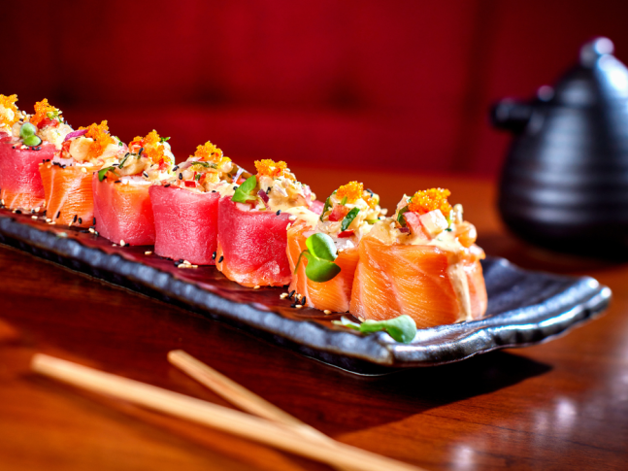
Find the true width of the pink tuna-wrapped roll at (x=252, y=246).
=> About 39 mm.
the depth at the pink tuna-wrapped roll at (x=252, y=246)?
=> About 398 mm.
